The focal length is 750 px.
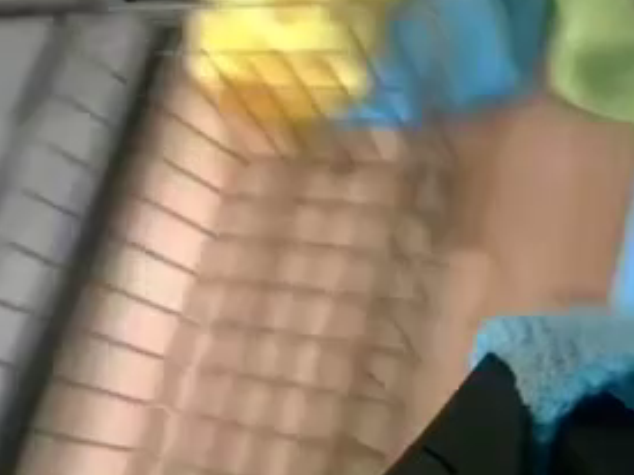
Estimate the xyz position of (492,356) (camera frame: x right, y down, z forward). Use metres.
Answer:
(0.024, 0.016, 0.100)

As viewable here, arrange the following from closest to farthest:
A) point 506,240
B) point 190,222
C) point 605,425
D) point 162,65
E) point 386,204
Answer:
point 605,425 < point 506,240 < point 386,204 < point 190,222 < point 162,65

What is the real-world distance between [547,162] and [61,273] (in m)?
0.335

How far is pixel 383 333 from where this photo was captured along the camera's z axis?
16.78 inches

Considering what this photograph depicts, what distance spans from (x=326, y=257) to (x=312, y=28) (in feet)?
0.458

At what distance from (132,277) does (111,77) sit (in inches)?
6.45

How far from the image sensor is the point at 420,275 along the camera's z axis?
0.430 m

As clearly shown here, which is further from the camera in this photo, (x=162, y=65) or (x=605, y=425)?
(x=162, y=65)

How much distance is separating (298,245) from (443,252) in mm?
98

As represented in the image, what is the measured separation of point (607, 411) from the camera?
0.256ft

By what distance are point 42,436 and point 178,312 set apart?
116 millimetres

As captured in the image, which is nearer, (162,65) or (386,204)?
(386,204)

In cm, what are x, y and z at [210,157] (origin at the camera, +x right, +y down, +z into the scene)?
(-7.0, -5.5, 54.3)

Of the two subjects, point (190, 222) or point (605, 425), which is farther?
point (190, 222)

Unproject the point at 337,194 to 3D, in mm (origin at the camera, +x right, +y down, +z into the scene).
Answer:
(15, -27, 481)

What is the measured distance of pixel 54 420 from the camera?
51.0 cm

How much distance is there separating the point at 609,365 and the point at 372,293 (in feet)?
1.156

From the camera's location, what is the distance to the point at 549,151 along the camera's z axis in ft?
1.385

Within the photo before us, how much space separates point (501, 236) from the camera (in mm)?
415

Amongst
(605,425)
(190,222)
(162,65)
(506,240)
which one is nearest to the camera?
(605,425)

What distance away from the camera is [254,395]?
1.477ft

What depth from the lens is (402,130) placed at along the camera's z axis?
47.7 centimetres

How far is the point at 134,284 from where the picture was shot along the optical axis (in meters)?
0.526
